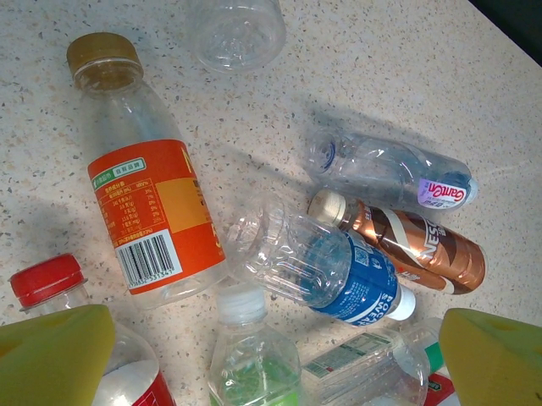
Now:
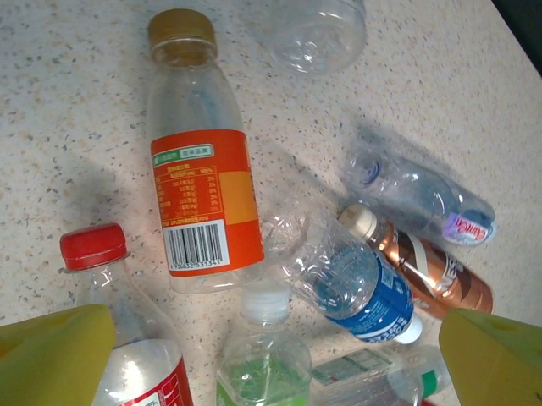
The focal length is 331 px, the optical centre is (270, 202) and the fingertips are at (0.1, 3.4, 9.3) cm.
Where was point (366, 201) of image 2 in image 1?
[332, 185]
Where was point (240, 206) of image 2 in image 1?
[185, 213]
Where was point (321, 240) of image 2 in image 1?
[279, 231]
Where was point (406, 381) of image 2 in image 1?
[408, 358]
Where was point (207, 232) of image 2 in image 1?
[154, 244]
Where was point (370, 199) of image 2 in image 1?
[336, 182]
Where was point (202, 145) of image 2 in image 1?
[134, 160]
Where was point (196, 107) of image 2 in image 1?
[123, 124]
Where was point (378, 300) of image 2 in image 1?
[355, 281]
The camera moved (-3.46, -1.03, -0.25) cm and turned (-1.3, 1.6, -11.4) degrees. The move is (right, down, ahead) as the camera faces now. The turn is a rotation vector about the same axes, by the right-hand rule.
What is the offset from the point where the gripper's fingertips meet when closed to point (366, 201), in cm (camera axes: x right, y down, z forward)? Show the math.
Match in image 1: (332, 185)
Lens distortion: small
With the camera's turn undone = (332, 185) rotated by (1.3, -1.6, 11.4) degrees = (325, 189)
Parallax in x = 325 - 366 = -41 px
Pixels from centre = 325 - 270 = 55 px
Depth = (focal length · move right - pixels from centre · move ahead) / parallax = (331 · (-3.46) - 55 · (-0.25)) / (-41) = (-1145.26 - (-13.75)) / (-41) = -1131.51 / (-41) = 27.6 cm
Right of the camera = (x - centre x) · depth / focal length = (366 - 270) · 27.6 / 331 = 8.0 cm
Down from the camera = (y - centre y) · depth / focal length = (201 - 202) · 27.6 / 331 = -0.1 cm
Offset = (right, down, depth) - fingertips = (8.0, -0.1, 27.6) - (0.1, 3.4, 9.3) = (7.9, -3.5, 18.3) cm
Would the fingertips close on that exact spot? no
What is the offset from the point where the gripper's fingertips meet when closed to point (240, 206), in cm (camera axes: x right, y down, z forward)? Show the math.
Match in image 1: (185, 213)
Lens distortion: small
With the camera's turn undone = (185, 213) rotated by (1.3, -1.6, 11.4) degrees = (175, 188)
Parallax in x = 175 - 240 = -65 px
Pixels from centre = 175 - 270 = -95 px
Depth = (focal length · move right - pixels from centre · move ahead) / parallax = (331 · (-3.46) - (-95) · (-0.25)) / (-65) = (-1145.26 - 23.75) / (-65) = -1169.01 / (-65) = 18.0 cm
Right of the camera = (x - centre x) · depth / focal length = (240 - 270) · 18.0 / 331 = -1.6 cm
Down from the camera = (y - centre y) · depth / focal length = (206 - 202) · 18.0 / 331 = 0.2 cm
Offset = (right, down, depth) - fingertips = (-1.6, 0.2, 18.0) - (0.1, 3.4, 9.3) = (-1.7, -3.2, 8.7) cm
Would the fingertips close on that exact spot? no
